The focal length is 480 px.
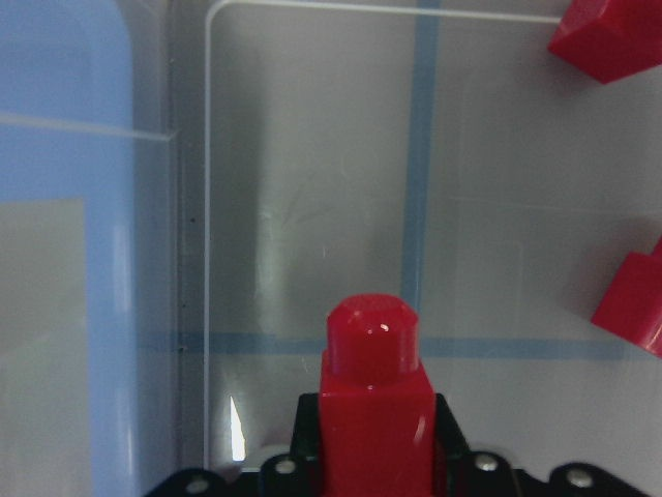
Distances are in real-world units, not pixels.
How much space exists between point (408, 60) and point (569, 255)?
0.377ft

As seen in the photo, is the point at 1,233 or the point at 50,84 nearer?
the point at 1,233

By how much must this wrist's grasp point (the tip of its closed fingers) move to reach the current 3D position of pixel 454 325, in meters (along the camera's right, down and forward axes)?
(0.044, -0.022, 0.065)

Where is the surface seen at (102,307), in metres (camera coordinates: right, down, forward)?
(-0.080, 0.020, 0.165)

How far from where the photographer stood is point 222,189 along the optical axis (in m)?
0.210

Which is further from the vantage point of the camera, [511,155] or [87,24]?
[511,155]

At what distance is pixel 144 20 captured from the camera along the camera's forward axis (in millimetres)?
188

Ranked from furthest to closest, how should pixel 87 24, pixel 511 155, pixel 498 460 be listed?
1. pixel 511 155
2. pixel 87 24
3. pixel 498 460

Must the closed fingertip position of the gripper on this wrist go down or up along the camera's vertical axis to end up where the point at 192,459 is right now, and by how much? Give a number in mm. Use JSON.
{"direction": "down", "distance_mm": 42}

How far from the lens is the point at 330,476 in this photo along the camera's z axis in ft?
0.440

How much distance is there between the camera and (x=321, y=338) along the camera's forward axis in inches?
8.75

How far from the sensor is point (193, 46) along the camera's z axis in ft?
0.658

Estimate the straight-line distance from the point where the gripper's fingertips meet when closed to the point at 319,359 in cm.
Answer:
6.7

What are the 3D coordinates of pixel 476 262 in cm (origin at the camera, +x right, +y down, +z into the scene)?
(6.6, 0.6, 22.1)

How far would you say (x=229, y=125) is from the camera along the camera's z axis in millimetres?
206

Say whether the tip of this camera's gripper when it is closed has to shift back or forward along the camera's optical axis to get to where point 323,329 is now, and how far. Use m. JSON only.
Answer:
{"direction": "forward", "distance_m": 0.062}

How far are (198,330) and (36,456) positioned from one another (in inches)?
3.58

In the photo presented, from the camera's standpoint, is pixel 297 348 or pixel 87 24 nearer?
pixel 87 24

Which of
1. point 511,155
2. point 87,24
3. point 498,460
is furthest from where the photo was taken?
point 511,155

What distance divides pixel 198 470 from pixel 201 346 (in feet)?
0.384

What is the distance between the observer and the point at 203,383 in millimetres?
223

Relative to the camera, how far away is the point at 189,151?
0.678 feet

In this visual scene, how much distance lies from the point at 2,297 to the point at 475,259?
0.179 m

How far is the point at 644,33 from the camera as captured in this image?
0.559ft

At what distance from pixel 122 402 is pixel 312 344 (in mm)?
83

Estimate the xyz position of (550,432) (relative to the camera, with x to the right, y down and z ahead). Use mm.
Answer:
(107, 89, 236)
